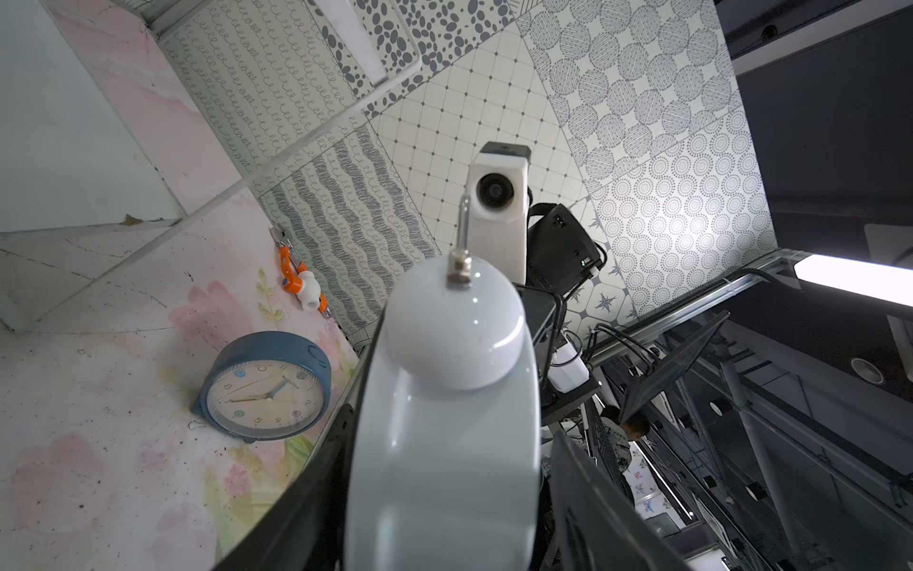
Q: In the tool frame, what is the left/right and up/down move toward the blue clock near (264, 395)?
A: Left: 201mm / down: 176mm.
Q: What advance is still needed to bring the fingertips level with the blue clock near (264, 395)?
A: 194mm.
